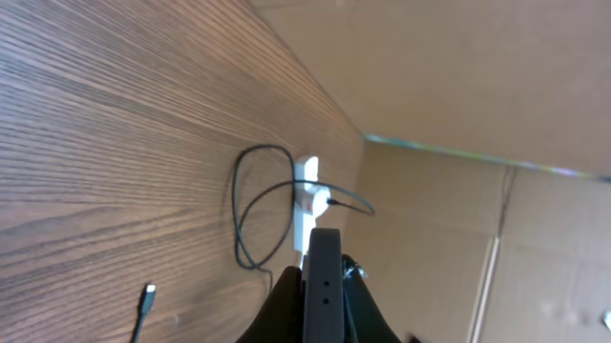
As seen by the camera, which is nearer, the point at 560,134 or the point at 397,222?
the point at 560,134

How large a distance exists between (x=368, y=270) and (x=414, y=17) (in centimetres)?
85.9

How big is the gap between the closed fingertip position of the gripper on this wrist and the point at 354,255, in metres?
1.001

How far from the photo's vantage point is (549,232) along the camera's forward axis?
2.785ft

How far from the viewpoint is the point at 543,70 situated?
37.8cm

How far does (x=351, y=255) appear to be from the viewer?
1.053 meters

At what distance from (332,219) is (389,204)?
0.785 feet

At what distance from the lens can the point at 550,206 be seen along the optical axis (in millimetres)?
853

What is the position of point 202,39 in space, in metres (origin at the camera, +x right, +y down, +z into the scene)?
(-0.108, -0.139, 0.323)

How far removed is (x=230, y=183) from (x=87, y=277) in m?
0.192

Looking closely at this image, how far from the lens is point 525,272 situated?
0.862m

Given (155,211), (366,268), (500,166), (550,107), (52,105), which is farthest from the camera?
(366,268)

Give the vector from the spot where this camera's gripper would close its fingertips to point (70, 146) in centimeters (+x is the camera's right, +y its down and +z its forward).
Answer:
(-17.3, -5.3, 13.1)

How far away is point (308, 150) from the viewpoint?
639 mm

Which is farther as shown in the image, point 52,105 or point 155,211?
point 155,211

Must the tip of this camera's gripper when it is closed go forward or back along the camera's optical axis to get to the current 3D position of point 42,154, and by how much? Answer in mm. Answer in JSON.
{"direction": "forward", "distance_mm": 116}

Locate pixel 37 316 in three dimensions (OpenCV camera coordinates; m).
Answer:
(-0.201, 0.108, 0.230)

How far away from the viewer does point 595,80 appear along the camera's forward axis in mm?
375

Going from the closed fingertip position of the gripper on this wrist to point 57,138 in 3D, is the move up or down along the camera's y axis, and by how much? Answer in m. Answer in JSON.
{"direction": "up", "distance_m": 0.058}

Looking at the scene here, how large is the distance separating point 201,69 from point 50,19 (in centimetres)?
14.1

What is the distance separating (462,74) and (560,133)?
30.5 cm

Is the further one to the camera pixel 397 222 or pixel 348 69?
pixel 397 222

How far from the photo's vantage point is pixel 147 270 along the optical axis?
1.033 feet

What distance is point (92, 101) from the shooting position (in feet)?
0.769

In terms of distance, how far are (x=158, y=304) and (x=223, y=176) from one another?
16.3cm

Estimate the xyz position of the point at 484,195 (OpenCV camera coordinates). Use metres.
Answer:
(0.532, 0.070, 0.921)

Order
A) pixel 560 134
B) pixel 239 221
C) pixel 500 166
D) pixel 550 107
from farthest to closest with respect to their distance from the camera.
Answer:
pixel 500 166, pixel 560 134, pixel 550 107, pixel 239 221
